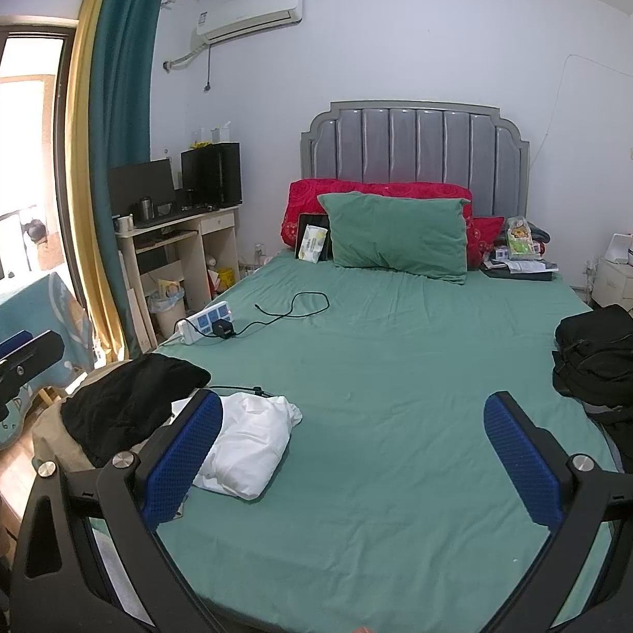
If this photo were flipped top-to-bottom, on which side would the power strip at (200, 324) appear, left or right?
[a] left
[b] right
a
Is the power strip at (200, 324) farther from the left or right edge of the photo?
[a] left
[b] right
b
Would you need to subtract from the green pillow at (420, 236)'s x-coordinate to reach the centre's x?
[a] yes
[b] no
a
